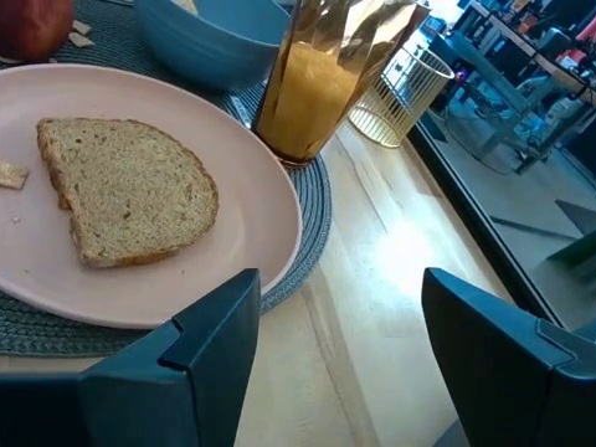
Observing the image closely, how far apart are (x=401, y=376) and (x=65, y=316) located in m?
0.189

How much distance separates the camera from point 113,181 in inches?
9.16

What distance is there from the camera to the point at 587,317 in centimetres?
241.2

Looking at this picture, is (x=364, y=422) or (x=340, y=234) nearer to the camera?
(x=364, y=422)

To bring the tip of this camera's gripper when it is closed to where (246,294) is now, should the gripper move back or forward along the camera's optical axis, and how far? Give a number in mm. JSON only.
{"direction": "back", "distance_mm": 20}

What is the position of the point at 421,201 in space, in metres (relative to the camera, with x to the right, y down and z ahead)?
(0.128, -0.022, 0.411)

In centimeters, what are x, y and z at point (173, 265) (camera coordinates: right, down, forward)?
(-6.7, 2.2, 22.1)

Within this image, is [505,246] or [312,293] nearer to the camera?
[312,293]

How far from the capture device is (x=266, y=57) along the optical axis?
1.132ft

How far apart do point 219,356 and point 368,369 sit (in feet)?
0.624

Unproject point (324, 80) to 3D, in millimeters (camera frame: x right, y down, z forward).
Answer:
(20, -104, 292)

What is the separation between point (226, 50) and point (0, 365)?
26.2cm

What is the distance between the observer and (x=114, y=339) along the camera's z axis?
0.602 feet

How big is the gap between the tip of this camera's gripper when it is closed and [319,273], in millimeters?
165

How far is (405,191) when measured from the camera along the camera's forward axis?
0.408m

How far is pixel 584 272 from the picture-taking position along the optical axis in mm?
2832

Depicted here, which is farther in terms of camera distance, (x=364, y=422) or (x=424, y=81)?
(x=424, y=81)

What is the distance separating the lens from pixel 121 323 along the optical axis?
0.171m

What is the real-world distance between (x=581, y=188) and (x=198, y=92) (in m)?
4.254

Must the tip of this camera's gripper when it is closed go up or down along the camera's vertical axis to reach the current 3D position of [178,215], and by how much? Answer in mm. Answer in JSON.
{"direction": "up", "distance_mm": 23}

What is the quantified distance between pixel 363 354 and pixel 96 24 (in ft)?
1.145

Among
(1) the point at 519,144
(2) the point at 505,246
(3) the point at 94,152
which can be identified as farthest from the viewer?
(1) the point at 519,144

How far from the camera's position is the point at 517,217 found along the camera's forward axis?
2.880 meters

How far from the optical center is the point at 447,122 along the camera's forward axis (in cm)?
351.2

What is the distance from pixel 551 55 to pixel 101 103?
384.9 cm

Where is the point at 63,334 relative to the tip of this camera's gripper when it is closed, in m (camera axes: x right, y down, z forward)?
(-0.115, 0.029, 0.067)

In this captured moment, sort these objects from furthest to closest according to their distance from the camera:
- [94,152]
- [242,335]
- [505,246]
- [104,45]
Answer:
[505,246], [104,45], [94,152], [242,335]
